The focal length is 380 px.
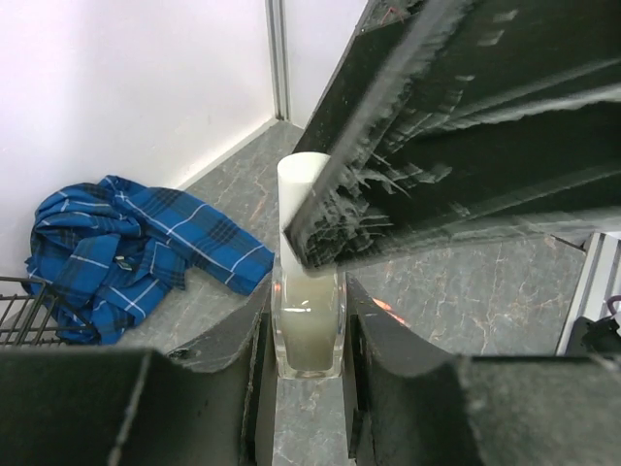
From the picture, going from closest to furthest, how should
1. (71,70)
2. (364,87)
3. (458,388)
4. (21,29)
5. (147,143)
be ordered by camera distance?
(458,388), (364,87), (21,29), (71,70), (147,143)

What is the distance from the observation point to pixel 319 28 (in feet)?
2.52

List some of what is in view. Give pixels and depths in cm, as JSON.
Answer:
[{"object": "white cap", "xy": [303, 185], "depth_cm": 8.9}]

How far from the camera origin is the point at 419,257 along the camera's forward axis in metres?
0.66

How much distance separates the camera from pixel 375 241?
0.261 feet

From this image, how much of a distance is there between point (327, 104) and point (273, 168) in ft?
2.39

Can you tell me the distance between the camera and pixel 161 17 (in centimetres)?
61.0

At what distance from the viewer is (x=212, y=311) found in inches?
23.45

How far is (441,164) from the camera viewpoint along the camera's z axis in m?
0.07

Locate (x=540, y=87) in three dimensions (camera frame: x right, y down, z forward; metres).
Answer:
(0.037, -0.024, 0.062)

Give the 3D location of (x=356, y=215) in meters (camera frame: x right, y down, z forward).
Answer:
(0.008, -0.004, 0.078)

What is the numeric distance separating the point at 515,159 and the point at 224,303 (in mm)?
580

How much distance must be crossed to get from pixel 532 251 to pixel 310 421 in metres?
0.48

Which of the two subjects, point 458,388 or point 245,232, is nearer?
point 458,388

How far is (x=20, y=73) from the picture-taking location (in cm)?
49.1

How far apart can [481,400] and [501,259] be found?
2.296ft

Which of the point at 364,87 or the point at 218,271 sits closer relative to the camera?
the point at 364,87

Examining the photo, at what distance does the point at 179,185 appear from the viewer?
78.2cm
